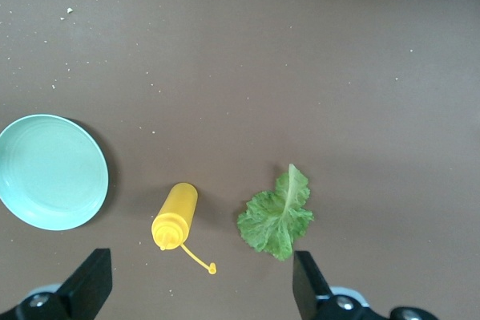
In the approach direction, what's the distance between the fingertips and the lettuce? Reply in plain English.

334 mm.

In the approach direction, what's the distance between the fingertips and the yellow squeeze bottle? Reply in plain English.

214 mm.

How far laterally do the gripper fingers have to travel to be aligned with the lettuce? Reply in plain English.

Maybe 96 mm to the right.

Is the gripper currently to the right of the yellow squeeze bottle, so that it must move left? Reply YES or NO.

YES.

